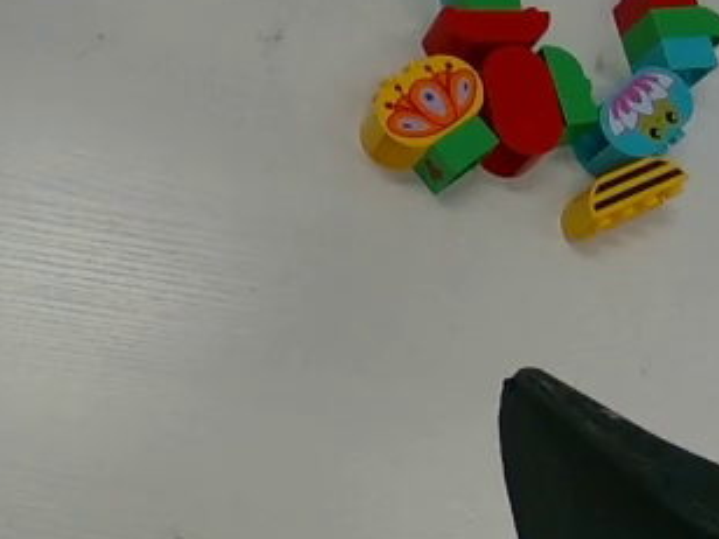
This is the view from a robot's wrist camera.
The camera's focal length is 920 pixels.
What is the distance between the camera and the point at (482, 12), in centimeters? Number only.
49.4

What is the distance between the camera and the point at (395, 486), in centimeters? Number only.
43.8

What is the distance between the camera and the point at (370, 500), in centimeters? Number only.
43.3

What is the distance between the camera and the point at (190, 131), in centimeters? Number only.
46.5

